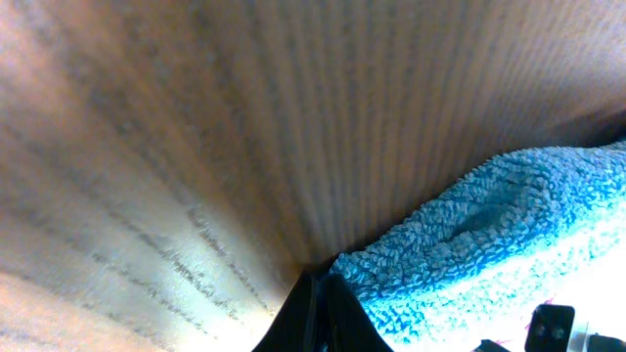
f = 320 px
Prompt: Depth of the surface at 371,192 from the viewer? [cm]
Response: roughly 7.9 centimeters

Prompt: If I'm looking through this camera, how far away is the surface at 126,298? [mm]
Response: roughly 63 millimeters

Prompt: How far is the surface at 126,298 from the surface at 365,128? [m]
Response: roughly 0.058 meters

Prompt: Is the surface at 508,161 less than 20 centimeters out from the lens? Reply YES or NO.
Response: YES

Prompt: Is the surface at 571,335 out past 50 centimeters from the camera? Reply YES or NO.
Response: NO

